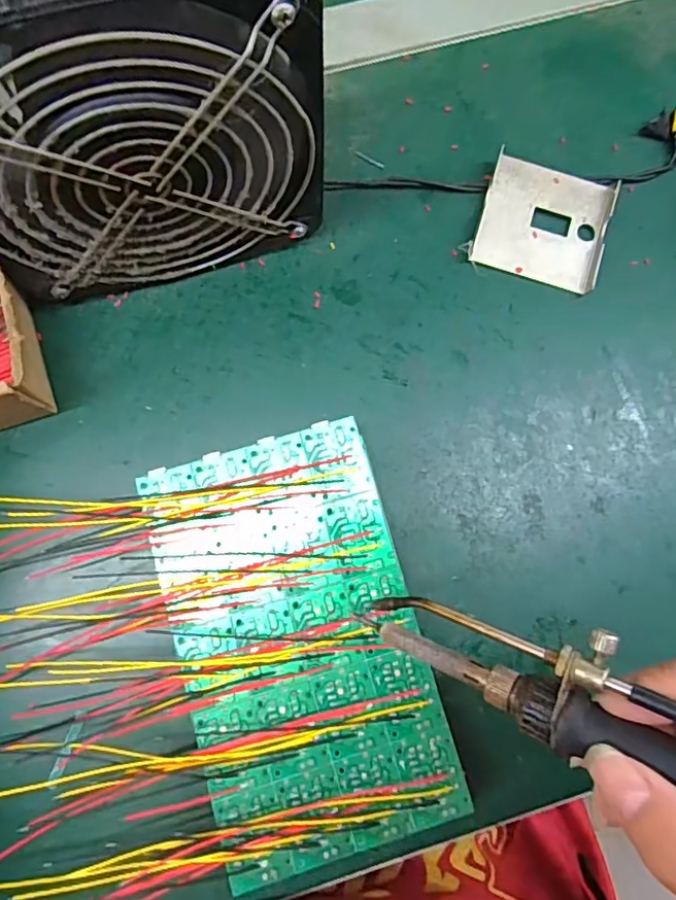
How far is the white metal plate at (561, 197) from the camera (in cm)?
31.7
